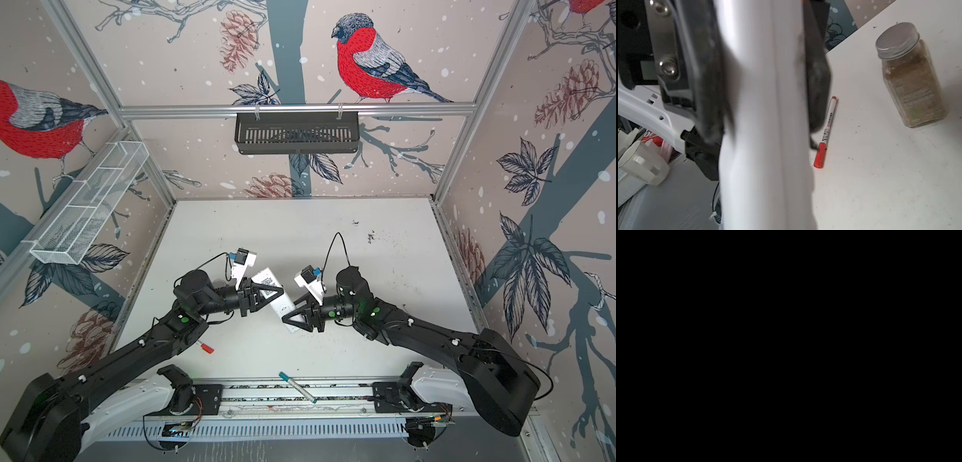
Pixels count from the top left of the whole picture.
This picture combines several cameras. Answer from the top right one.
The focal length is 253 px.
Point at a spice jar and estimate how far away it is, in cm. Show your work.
Pixel: (911, 81)
Opposite edges: (893, 25), (925, 124)
Apparent span = sqrt((925 - 893)**2 + (124 - 25)**2) = 104 px
Actual span ~ 12.0 cm
Depth = focal length * actual span / apparent span = 253 * 12.0 / 104 = 29.2 cm
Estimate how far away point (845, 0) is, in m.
0.604
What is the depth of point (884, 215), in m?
0.282
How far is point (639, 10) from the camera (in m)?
0.103
